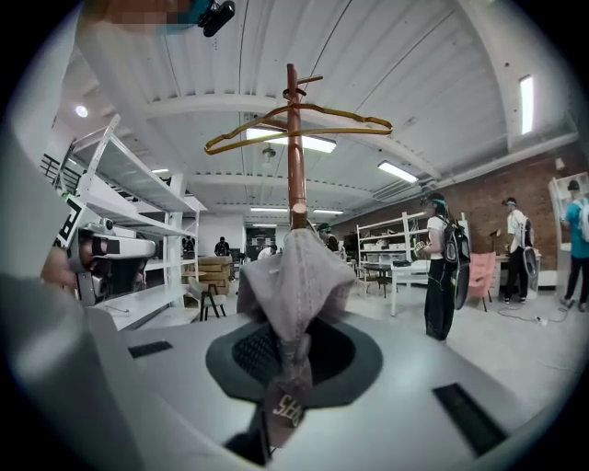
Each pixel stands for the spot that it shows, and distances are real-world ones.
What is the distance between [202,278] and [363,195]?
5.080 m

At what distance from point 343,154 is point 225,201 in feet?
13.078

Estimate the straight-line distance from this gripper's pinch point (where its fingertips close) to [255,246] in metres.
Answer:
5.454

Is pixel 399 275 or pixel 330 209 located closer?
pixel 399 275

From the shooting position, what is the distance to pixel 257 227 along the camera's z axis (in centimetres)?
537.6

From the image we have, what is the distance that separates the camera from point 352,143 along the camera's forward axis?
2098 millimetres

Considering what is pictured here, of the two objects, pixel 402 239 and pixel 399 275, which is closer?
pixel 399 275

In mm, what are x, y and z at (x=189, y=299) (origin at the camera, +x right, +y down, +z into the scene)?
(-2191, 1313, 2268)

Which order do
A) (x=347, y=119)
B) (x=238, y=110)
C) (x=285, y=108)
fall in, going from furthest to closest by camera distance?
1. (x=347, y=119)
2. (x=238, y=110)
3. (x=285, y=108)

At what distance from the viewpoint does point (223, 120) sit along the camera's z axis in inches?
58.49

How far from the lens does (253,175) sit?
10.065ft

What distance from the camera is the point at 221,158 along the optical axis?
2.317 meters

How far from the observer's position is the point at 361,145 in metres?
2.125

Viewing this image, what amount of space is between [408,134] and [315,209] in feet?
12.015

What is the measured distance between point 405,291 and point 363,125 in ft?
11.590

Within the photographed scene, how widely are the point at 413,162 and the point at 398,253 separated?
2.400 m

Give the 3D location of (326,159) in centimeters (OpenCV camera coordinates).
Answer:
(61.3, -155.3, 260.0)

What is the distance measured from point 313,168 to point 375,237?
2973 millimetres

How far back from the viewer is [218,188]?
342.5 cm

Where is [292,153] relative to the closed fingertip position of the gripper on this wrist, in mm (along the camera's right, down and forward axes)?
(-1, -222, 153)

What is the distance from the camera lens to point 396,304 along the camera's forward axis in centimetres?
211.1

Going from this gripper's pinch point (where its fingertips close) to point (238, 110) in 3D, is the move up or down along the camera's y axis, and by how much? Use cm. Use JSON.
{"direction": "up", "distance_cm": 150.3}

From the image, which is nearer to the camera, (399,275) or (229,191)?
(399,275)

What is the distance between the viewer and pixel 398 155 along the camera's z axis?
1957 mm

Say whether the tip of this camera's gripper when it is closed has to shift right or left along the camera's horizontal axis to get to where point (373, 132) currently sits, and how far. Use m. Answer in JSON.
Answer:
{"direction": "right", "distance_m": 0.157}

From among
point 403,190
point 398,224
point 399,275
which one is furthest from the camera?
point 398,224

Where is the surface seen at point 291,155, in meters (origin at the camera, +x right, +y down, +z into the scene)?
(-0.010, -0.166, 0.262)
